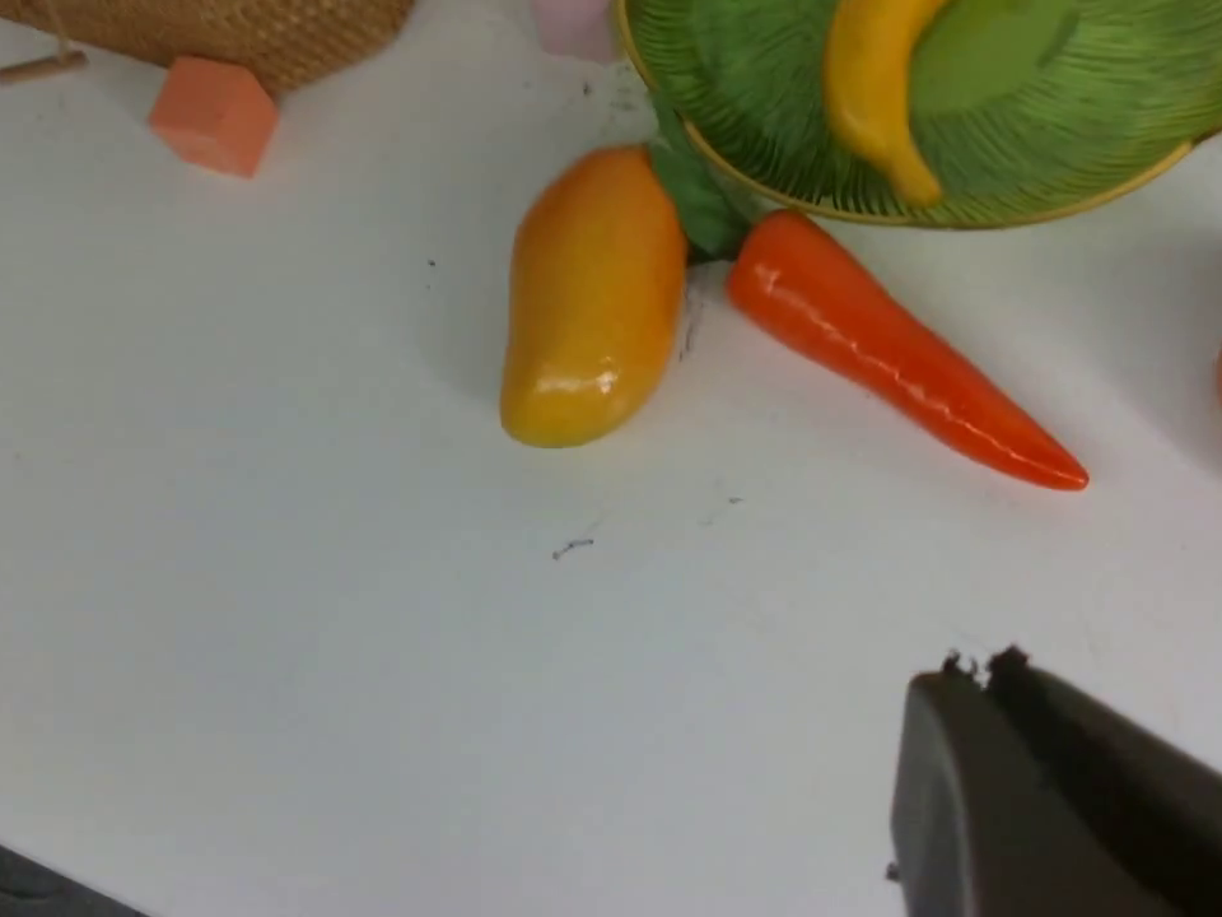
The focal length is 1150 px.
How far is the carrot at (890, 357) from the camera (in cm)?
39.4
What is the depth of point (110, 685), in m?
0.468
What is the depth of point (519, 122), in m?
0.497
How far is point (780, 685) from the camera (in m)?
0.408
